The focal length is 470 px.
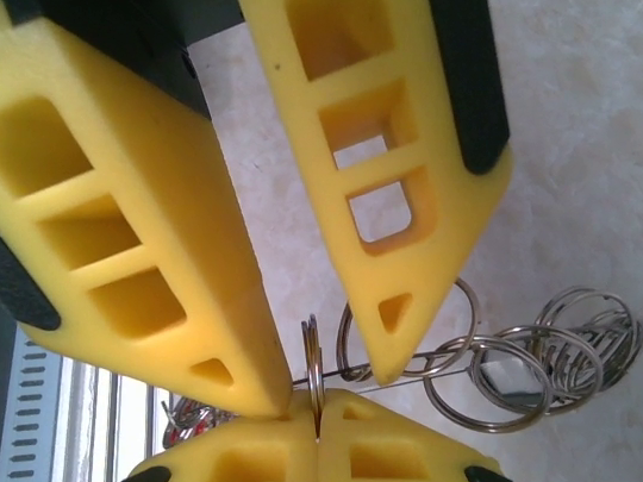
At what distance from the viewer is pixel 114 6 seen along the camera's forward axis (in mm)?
71

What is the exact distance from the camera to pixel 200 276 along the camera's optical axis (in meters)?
0.06

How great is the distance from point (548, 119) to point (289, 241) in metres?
0.30

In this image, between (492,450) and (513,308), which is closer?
(492,450)

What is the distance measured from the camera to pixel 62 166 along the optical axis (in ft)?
0.20

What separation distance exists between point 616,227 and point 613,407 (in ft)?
0.55

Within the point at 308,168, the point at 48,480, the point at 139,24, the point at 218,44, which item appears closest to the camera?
the point at 308,168

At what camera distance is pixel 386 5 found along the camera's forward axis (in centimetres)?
5.2

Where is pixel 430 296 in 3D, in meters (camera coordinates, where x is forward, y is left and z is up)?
(0.066, -0.015, -0.008)

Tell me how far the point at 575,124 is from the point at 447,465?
20.26 inches

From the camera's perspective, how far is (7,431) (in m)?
0.36

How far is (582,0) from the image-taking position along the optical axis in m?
0.55

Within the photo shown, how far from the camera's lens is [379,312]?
2.67 inches

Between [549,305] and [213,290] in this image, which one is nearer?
[213,290]

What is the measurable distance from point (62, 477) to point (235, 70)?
400 mm

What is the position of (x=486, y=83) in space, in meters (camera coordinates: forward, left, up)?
(0.056, -0.020, 0.019)

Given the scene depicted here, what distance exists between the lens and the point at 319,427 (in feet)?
0.25
